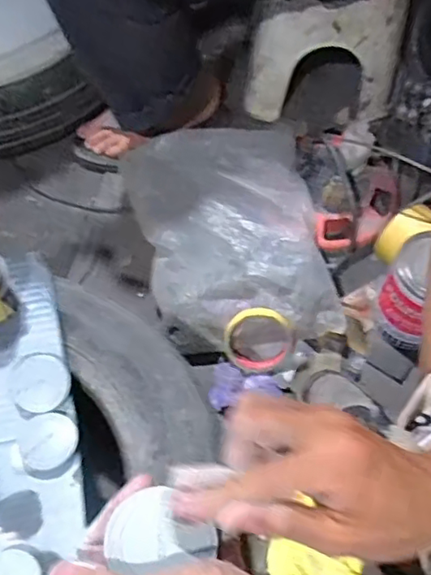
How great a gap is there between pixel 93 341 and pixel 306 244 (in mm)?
306

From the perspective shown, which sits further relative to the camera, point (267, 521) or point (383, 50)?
point (383, 50)

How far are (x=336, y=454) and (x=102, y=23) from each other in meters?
0.548

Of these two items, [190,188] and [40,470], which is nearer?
[40,470]

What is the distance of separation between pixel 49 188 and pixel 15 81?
0.157 m

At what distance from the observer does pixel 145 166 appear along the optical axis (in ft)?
2.729

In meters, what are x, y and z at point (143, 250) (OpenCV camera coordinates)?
(-0.105, -0.052, 0.868)

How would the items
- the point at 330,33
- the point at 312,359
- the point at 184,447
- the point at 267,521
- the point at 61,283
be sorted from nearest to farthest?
1. the point at 267,521
2. the point at 184,447
3. the point at 61,283
4. the point at 312,359
5. the point at 330,33

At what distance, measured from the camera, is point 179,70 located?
78.0 centimetres

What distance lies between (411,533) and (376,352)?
51.1 cm

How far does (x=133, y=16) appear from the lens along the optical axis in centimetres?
65.3

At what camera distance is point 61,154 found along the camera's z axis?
954 mm

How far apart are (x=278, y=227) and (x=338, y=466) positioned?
1.678ft

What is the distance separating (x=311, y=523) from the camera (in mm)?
296

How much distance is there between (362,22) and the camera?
868mm

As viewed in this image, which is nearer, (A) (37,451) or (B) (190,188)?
(A) (37,451)

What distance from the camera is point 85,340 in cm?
62.5

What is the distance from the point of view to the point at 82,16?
66.7 centimetres

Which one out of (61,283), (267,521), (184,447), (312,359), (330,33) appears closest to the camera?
(267,521)

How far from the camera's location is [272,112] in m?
1.006

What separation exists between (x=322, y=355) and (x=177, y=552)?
524 millimetres

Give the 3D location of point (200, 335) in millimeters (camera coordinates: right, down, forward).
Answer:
(-19, 64, 769)

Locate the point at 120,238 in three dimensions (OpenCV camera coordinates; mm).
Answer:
(-140, -71, 884)
